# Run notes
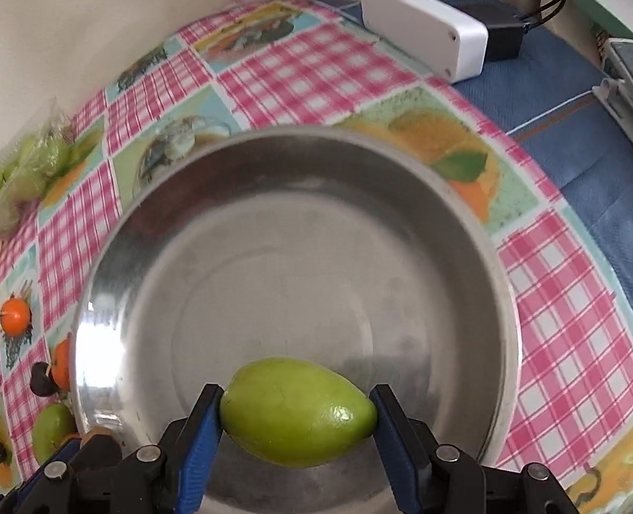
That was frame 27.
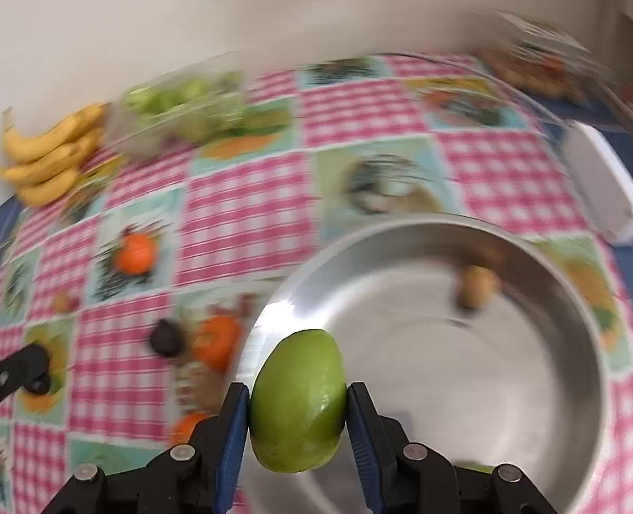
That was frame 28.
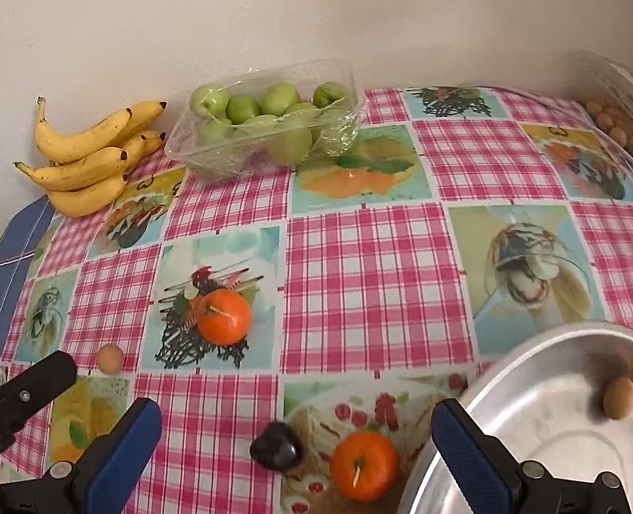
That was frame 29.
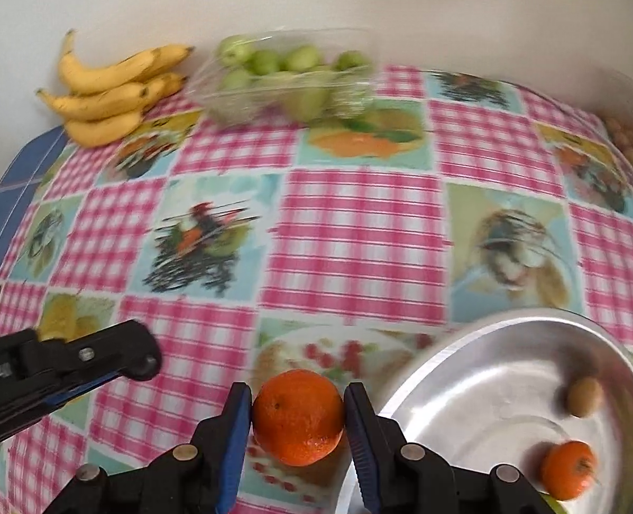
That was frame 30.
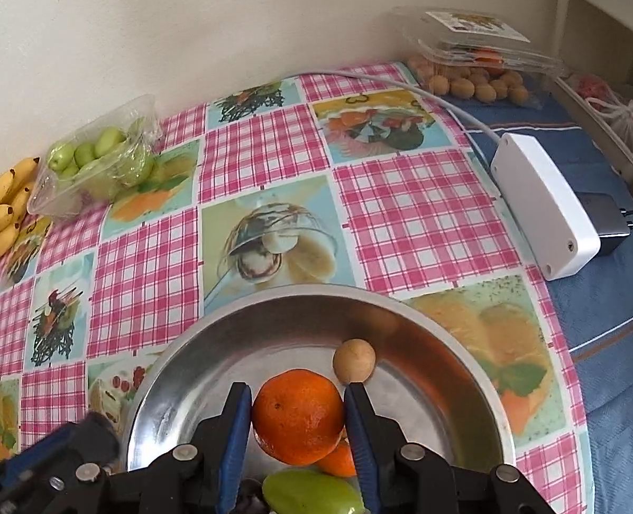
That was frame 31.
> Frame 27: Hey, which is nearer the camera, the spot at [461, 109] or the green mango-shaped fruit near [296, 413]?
The green mango-shaped fruit near [296, 413]
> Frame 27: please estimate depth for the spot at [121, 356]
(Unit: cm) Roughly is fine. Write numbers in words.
Seventeen centimetres
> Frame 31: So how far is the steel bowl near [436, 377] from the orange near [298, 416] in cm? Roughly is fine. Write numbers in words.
Ten centimetres
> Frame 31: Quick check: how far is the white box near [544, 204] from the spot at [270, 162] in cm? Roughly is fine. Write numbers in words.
Twenty-three centimetres
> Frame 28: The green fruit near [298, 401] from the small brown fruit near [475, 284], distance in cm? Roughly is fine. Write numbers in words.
Fourteen centimetres
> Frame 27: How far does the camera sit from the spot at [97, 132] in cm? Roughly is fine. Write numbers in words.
Twenty-nine centimetres
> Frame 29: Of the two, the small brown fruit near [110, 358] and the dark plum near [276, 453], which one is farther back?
The small brown fruit
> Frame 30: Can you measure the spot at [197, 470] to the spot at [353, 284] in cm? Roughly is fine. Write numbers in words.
Sixteen centimetres
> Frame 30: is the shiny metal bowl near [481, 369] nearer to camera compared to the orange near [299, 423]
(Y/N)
N
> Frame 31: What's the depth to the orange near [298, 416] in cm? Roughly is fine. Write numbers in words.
Ten centimetres
